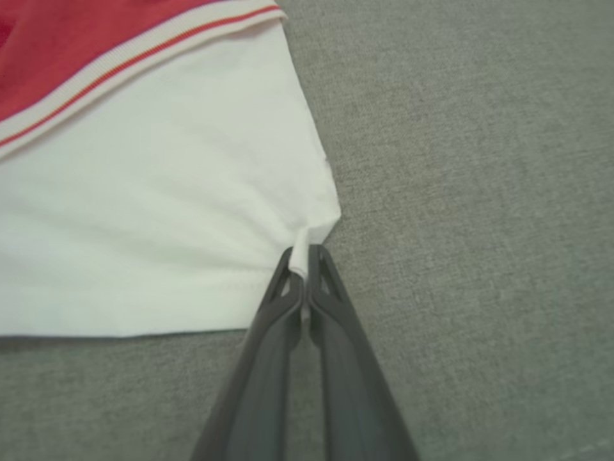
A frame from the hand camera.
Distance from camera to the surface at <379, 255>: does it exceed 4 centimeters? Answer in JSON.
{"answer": true}
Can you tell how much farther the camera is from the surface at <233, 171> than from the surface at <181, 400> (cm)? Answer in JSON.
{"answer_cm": 2.3}
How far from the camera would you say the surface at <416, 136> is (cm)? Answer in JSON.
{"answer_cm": 11.8}
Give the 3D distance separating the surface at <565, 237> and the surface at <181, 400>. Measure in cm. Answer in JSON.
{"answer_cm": 13.3}
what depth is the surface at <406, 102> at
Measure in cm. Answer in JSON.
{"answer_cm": 12.4}
